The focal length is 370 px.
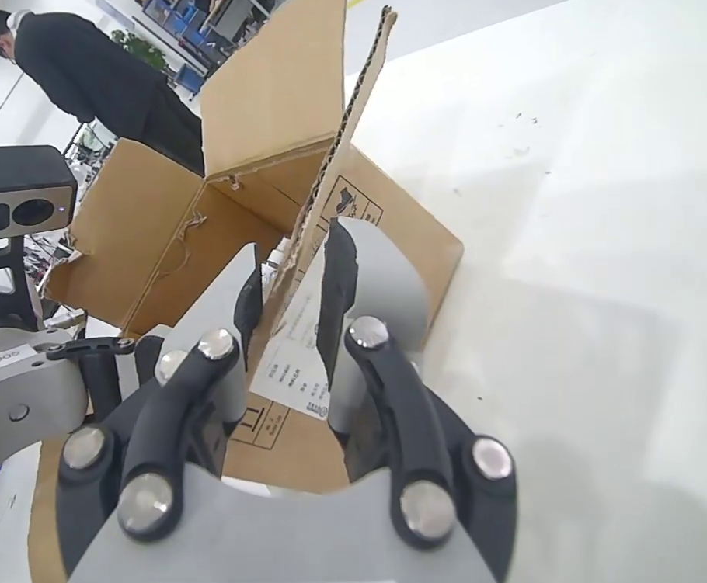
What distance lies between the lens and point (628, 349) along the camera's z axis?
0.778 feet

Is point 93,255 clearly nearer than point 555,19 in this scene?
No

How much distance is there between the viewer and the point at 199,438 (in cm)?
7.0

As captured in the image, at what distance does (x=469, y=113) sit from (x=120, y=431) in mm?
438

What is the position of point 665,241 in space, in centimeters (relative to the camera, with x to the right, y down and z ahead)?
(19.0, -3.1, 24.3)

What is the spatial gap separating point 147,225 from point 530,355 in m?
0.452

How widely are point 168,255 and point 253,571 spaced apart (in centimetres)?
48.6

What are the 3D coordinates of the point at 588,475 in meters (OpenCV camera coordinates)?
(0.129, 0.102, 0.228)

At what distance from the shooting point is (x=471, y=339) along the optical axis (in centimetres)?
30.7

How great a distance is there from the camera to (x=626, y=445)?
0.221 meters

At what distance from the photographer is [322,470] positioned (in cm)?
28.6

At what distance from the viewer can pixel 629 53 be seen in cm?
30.0

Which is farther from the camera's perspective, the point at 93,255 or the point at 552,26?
the point at 93,255

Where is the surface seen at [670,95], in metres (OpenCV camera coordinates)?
(0.226, -0.138, 0.269)

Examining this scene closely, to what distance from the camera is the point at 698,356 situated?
0.702 feet

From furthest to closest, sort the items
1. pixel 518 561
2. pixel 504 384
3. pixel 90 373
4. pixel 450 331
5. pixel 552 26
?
pixel 552 26 → pixel 450 331 → pixel 504 384 → pixel 518 561 → pixel 90 373

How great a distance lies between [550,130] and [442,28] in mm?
1706

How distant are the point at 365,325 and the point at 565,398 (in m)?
0.212

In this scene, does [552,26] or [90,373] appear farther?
[552,26]

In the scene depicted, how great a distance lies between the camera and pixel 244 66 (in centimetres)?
34.4

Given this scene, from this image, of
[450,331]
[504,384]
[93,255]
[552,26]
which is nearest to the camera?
[504,384]

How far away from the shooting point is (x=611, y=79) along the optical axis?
0.304 metres

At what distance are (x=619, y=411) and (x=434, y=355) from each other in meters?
0.127
